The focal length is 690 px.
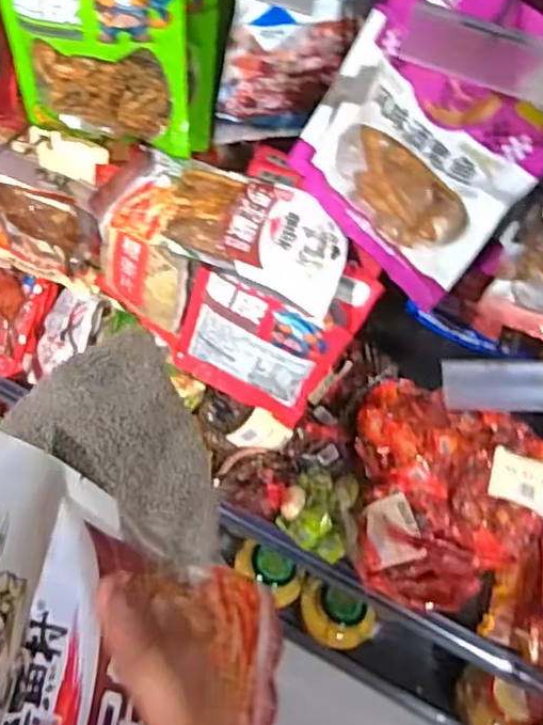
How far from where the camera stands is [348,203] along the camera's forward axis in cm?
71.5

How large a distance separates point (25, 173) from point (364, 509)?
0.68 metres

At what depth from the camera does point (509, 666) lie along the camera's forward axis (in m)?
1.11

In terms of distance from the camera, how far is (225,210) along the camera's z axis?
674 millimetres

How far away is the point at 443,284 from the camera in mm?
674

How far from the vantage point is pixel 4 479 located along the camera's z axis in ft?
0.84

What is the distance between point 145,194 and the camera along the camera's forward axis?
661 millimetres

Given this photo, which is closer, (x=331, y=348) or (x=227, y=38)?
(x=227, y=38)

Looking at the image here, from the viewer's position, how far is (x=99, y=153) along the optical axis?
793 millimetres

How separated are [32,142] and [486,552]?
2.807 ft

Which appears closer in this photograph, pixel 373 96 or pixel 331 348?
pixel 373 96

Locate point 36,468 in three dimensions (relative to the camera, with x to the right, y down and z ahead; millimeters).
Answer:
(-94, 40, 272)

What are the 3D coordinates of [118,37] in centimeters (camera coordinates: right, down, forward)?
(-14.0, -30.0, 58.4)

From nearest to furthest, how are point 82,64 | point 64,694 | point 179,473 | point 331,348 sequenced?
point 64,694 → point 179,473 → point 82,64 → point 331,348

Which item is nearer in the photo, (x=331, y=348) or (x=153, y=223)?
(x=153, y=223)

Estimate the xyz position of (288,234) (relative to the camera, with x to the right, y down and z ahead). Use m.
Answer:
(0.015, -0.132, 0.690)

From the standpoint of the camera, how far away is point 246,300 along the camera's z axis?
0.81 metres

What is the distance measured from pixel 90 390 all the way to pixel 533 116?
15.86 inches

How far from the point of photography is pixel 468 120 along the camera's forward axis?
1.839ft

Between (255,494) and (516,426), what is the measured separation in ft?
1.46

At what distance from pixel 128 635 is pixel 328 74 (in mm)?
616

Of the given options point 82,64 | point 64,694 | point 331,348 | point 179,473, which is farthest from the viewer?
point 331,348

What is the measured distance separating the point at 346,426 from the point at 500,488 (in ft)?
0.76
